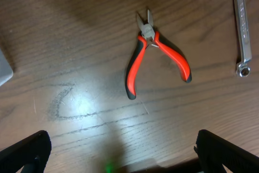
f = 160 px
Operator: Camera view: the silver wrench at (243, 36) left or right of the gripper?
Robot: right
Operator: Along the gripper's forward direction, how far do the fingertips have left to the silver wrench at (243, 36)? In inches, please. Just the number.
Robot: 5.1
